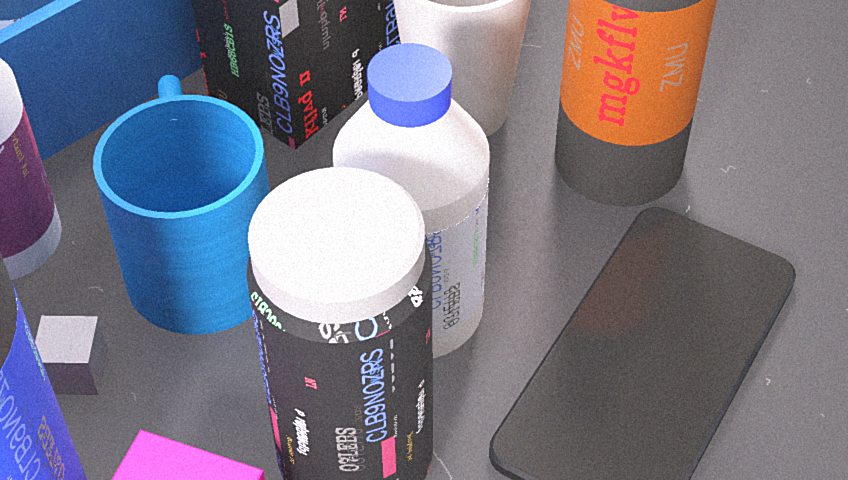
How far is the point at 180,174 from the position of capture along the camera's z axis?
1.979 ft

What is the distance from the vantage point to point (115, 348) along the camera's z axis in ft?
1.913

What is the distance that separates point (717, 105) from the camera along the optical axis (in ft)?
2.207

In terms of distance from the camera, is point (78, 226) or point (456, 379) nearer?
point (456, 379)

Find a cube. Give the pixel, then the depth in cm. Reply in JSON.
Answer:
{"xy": [72, 353], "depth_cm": 55.4}

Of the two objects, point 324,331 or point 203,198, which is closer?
point 324,331

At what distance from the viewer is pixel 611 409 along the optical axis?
553 millimetres

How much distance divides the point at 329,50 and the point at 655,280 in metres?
0.180

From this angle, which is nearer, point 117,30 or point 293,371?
point 293,371

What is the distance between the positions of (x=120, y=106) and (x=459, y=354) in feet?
0.701

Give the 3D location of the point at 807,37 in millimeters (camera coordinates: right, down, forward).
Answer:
(193, -102, 703)

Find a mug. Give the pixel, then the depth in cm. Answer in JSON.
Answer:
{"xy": [180, 174], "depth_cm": 60.3}

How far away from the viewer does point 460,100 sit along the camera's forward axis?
2.072 ft

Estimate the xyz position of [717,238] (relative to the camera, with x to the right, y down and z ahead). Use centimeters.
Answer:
(12.8, -0.1, 60.9)

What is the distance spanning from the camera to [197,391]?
56.9 centimetres

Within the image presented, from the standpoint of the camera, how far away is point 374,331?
44.0cm

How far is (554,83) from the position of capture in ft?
2.241

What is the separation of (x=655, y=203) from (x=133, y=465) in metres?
0.274

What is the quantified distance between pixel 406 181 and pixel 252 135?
0.088 meters
